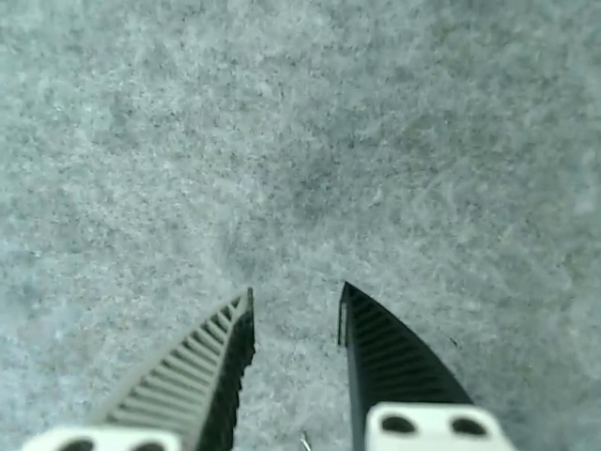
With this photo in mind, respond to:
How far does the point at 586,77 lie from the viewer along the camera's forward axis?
0.504ft

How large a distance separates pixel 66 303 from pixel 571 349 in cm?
20.7

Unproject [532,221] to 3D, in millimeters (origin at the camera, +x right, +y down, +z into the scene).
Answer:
(91, -2, 165)

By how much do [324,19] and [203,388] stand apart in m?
0.124

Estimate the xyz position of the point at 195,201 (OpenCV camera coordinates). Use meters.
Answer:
(-0.039, -0.009, 0.159)

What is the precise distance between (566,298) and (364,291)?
82 mm

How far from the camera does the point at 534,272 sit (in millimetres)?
169

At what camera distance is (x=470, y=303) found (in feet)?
0.563

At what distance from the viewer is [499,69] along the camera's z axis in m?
0.152

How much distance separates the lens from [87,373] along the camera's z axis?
0.175 m

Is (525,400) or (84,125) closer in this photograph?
(84,125)

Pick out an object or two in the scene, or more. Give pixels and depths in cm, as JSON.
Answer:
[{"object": "grey mat", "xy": [283, 113], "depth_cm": 15.3}]

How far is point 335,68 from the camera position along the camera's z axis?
15.0 centimetres

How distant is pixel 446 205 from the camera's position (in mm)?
162

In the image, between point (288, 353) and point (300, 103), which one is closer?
point (300, 103)

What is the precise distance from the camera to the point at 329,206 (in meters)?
0.161

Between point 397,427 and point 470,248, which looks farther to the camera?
point 470,248

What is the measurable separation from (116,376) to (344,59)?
153mm
